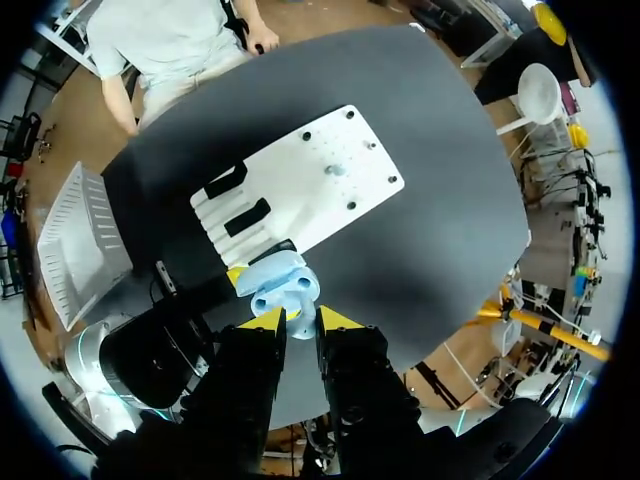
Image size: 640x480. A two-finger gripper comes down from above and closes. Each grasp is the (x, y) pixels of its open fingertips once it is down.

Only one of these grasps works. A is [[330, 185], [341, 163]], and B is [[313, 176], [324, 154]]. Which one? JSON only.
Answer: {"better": "A", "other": "misses"}

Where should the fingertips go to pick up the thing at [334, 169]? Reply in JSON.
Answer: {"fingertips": [[327, 181], [340, 163]]}

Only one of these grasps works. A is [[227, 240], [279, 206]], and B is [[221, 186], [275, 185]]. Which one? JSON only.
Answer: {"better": "A", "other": "misses"}

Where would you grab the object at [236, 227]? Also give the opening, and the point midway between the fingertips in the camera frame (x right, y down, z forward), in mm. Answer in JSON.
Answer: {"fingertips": [[241, 205], [258, 231]], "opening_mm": 43, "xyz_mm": [-80, -20, 283]}

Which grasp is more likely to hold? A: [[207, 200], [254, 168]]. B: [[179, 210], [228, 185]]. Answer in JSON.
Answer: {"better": "A", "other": "finger_hits_object"}

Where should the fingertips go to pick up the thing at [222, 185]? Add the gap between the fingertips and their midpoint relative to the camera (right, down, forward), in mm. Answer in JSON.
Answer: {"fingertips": [[223, 171], [236, 195]], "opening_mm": 42, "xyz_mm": [-111, -70, 279]}

